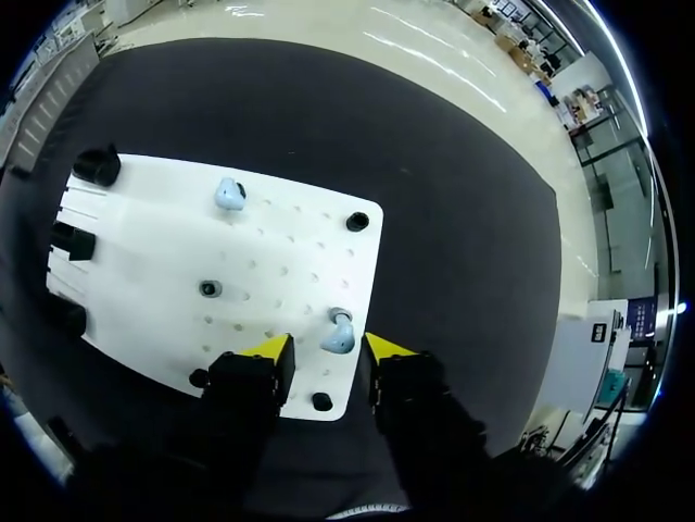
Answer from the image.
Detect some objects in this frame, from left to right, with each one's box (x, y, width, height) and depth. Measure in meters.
white perforated board: [47, 154, 336, 267], 0.124 m
black cylindrical knob: [189, 369, 19, 19], 0.108 m
light blue plastic part: [214, 177, 31, 34], 0.104 m
black cylindrical knob: [312, 393, 21, 18], 0.125 m
light blue plastic part: [319, 308, 36, 47], 0.106 m
black cylindrical knob: [345, 212, 24, 20], 0.147 m

